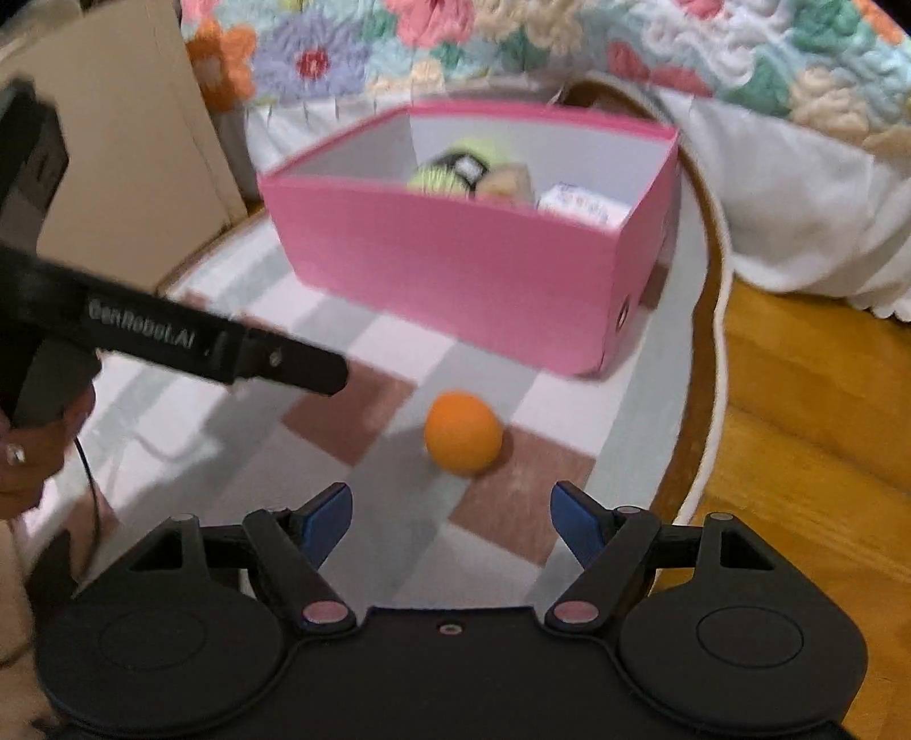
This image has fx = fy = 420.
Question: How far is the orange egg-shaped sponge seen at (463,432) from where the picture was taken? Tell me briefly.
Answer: Close to 8.2 inches.

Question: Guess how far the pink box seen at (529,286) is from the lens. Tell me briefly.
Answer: Depth: 8.5 inches.

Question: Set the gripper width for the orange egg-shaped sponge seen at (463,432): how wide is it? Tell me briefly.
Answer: Around 1.6 inches across.

